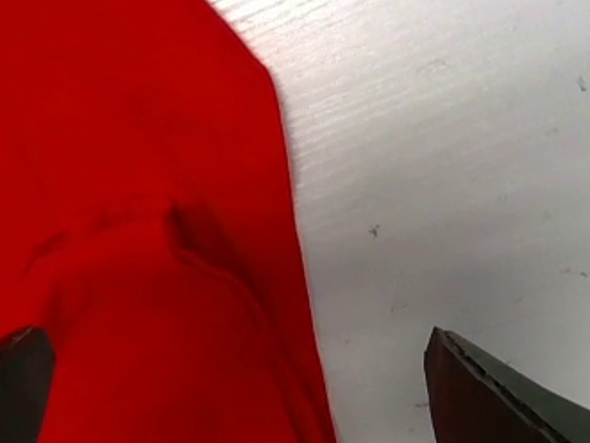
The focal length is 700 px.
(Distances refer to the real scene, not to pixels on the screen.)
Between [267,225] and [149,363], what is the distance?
64mm

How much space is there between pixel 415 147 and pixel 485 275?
0.159ft

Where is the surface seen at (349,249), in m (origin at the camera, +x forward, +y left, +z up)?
(0.229, -0.017, -0.009)

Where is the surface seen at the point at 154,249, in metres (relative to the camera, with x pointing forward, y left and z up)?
(0.208, 0.042, -0.008)

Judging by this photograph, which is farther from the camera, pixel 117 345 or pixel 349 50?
pixel 117 345

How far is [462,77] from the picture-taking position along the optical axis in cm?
21.4

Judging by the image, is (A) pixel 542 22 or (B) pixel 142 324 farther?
(B) pixel 142 324

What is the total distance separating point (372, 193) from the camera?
22.4 cm

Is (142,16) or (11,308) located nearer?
(142,16)

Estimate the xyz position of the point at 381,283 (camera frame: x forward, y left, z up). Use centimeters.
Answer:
(23.1, -2.8, -2.0)

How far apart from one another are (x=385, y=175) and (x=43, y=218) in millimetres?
112

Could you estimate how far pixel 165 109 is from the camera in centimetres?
21.8

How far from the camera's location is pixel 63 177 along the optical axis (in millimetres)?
224

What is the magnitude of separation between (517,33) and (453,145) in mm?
37

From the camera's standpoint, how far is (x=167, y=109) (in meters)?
0.218

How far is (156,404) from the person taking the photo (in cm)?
24.1

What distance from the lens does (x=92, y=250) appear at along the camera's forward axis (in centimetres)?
21.0

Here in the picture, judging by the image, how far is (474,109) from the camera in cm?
21.7

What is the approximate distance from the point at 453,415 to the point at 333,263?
104 millimetres

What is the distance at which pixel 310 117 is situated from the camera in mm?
219
